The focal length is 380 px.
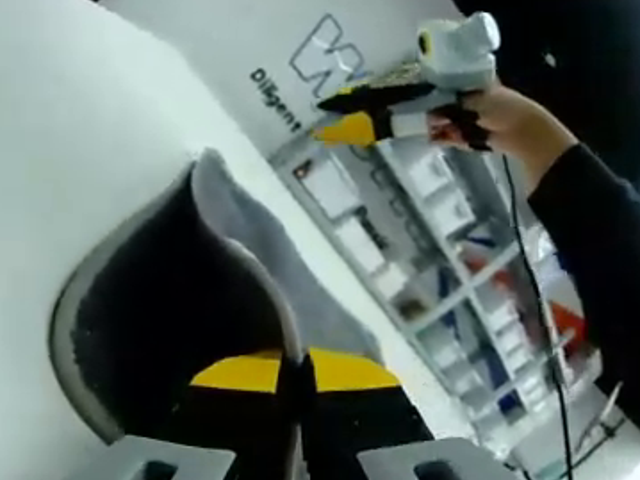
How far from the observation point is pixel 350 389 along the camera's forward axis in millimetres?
90

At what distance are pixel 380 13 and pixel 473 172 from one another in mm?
1361

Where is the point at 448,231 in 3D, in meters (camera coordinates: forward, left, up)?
(2.432, -0.855, 0.041)

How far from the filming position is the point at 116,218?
17.9 cm

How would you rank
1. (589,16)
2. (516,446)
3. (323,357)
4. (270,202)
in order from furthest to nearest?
(516,446)
(589,16)
(270,202)
(323,357)

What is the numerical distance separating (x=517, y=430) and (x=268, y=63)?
5.048m

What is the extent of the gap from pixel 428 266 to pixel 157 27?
2.865m

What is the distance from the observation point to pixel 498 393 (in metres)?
3.282

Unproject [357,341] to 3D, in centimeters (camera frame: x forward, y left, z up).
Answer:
(43.3, -4.5, -11.9)

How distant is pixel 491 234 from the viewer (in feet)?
10.381

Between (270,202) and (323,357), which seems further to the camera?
(270,202)

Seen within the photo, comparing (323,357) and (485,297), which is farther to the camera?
(485,297)

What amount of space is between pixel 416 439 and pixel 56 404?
0.317 feet

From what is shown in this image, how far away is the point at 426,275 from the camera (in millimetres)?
3275

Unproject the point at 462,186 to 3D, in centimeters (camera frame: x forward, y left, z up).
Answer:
(300.0, -120.0, 41.5)

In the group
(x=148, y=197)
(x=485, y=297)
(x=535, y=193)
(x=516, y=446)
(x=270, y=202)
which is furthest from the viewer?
(x=516, y=446)

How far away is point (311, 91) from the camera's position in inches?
100.70

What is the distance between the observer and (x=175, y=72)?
0.605 meters

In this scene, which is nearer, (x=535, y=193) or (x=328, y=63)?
(x=535, y=193)

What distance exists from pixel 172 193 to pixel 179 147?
117 millimetres

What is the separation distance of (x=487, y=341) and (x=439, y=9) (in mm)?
3237

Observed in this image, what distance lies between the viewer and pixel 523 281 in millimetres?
3055

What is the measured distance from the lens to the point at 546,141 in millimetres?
327
